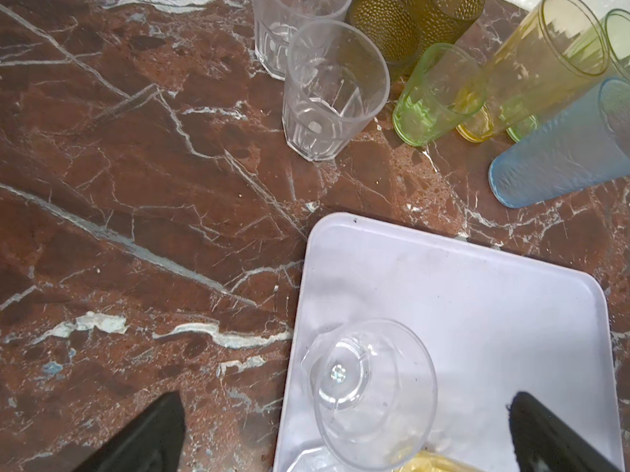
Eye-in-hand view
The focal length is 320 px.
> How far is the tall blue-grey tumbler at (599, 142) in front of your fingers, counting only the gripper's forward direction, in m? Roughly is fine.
Approx. 0.21 metres.
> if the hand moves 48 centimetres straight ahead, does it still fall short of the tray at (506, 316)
No.
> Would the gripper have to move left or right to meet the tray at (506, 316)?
Right.
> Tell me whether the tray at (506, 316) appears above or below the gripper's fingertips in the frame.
Above.
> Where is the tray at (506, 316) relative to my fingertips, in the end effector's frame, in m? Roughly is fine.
Right by 0.18 metres, then down by 0.16 metres, then forward by 0.22 metres.
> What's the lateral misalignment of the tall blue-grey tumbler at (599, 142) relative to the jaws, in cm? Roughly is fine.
Right by 22 centimetres.
